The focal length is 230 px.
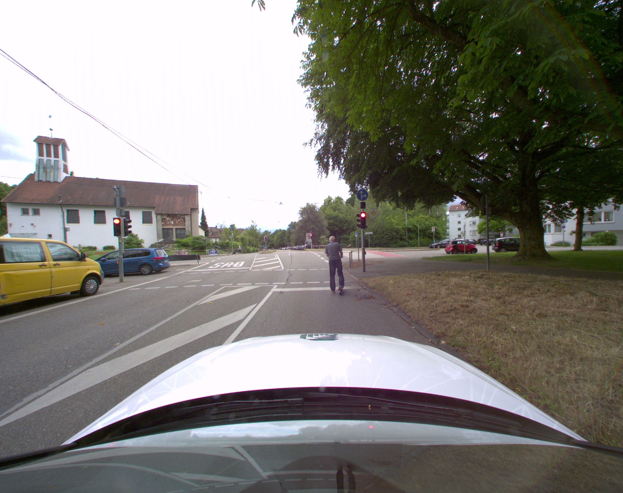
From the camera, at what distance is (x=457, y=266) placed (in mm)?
12058

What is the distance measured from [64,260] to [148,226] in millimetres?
41540

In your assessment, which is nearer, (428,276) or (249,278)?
(428,276)

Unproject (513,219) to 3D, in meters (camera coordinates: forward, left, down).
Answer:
(12.27, -10.39, -1.30)

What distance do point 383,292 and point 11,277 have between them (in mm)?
9459

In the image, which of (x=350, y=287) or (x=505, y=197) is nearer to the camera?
(x=350, y=287)

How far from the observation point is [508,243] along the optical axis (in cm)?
2363

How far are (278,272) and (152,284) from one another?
5765 millimetres

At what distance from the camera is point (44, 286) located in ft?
21.3

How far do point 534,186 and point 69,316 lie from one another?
72.3 ft

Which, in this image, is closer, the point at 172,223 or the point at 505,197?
the point at 505,197

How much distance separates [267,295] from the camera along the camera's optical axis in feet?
23.6

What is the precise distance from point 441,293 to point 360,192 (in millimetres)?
7677

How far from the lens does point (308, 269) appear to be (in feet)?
46.4

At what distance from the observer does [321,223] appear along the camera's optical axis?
2066 inches

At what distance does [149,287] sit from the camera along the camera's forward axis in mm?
9196

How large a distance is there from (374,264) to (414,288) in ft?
30.6

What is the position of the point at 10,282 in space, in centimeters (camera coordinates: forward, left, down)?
(574, 751, 90)

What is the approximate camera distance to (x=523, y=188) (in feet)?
39.3

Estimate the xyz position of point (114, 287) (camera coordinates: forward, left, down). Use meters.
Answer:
(9.90, 8.53, 1.76)

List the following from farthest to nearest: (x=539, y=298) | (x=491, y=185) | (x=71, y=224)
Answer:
(x=71, y=224)
(x=491, y=185)
(x=539, y=298)

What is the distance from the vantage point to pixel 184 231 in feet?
143

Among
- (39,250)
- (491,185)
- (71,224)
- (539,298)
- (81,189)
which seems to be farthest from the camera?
(81,189)
